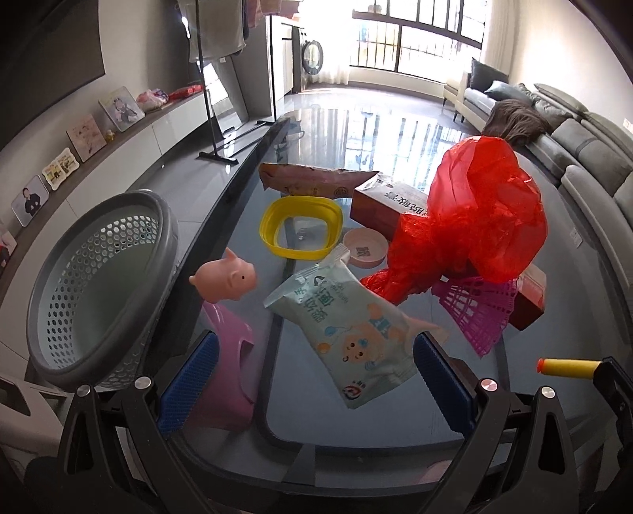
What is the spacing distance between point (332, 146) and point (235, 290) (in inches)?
11.79

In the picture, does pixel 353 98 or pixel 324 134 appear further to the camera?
pixel 353 98

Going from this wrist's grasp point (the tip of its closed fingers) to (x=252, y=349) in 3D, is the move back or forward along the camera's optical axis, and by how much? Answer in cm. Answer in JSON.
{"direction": "forward", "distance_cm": 3.8}

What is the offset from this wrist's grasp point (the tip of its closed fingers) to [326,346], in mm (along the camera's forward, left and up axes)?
(4, -6, -12)

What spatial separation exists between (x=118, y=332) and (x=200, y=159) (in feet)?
4.62

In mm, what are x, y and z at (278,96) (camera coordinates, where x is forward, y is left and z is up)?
(1656, 317, 1408)

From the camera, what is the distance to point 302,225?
23.4 cm

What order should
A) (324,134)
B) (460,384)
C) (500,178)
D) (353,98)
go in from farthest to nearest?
(353,98) > (324,134) > (500,178) > (460,384)

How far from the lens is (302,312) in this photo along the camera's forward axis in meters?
0.14

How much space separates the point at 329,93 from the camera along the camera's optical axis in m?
2.26

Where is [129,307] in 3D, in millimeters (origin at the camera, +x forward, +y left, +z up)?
(147, 147, -34)

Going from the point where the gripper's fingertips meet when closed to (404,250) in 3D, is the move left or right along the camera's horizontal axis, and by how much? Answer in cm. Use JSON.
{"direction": "right", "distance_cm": 5.9}

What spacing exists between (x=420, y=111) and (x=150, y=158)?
100.33 inches

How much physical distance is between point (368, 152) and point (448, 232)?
0.26 metres

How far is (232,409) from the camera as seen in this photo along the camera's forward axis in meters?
0.14

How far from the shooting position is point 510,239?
11.9cm

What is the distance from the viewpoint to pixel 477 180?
0.387 ft

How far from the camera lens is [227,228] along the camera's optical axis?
24.1 cm

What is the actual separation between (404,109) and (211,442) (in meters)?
2.79

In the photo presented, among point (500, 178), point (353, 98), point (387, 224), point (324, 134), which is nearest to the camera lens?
point (500, 178)

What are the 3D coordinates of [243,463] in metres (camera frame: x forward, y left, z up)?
(0.117, 0.049, -0.134)

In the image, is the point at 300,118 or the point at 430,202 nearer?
the point at 430,202

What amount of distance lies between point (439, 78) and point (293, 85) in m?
2.03

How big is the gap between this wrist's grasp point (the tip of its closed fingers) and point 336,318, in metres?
0.01

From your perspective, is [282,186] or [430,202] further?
[282,186]

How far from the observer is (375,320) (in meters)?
0.13

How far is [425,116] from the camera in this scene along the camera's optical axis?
6.475ft
